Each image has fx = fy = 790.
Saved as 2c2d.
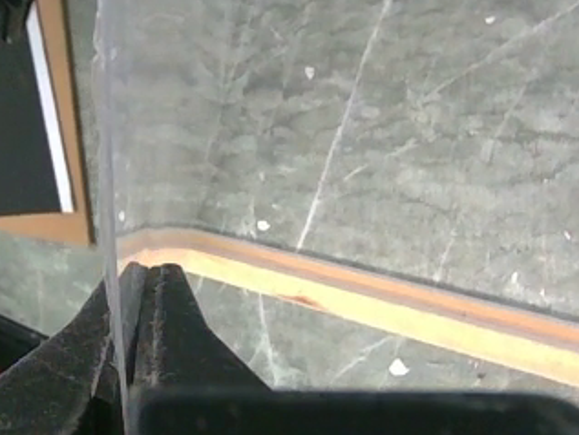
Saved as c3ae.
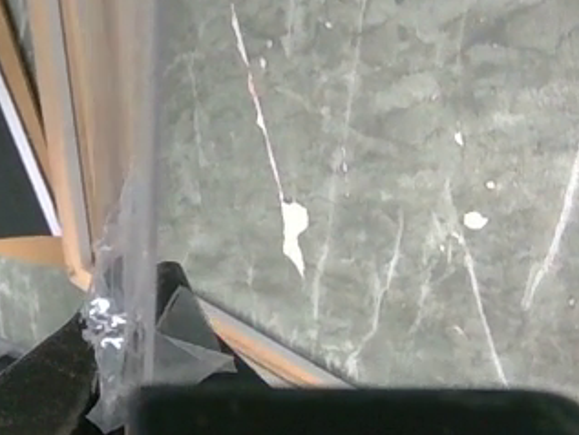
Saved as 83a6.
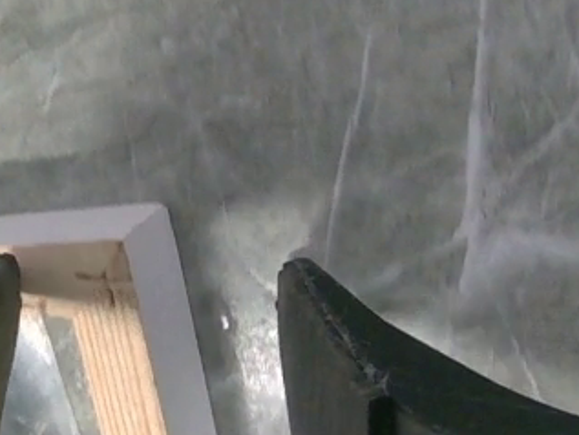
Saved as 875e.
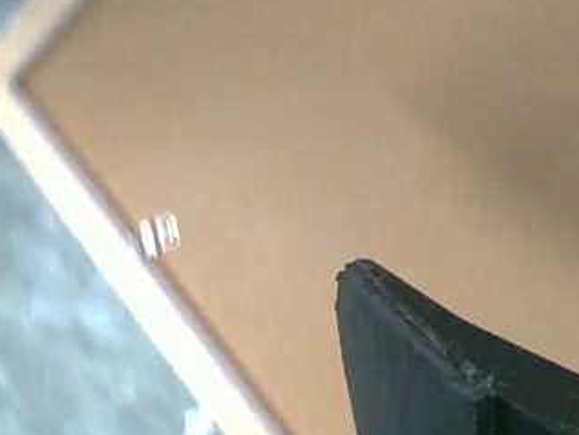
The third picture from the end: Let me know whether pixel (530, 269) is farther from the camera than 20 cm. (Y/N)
Y
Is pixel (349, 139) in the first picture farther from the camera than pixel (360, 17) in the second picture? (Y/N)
Y
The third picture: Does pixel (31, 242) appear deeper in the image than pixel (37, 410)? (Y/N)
N
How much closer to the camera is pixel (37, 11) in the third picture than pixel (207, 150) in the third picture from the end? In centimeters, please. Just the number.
19.4
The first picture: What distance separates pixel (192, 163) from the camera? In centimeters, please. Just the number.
48.4
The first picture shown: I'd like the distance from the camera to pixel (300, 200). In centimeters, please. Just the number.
44.0
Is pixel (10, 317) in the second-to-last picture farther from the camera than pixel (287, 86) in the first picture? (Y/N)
N
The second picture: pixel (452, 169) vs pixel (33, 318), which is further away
pixel (33, 318)
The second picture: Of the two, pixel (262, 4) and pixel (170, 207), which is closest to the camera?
pixel (262, 4)
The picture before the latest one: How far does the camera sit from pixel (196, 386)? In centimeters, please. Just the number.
16.3
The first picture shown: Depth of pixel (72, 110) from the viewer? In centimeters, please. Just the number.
53.2
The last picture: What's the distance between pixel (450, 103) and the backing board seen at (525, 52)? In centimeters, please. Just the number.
2.6
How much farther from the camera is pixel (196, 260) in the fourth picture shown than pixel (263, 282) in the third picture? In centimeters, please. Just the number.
13.5
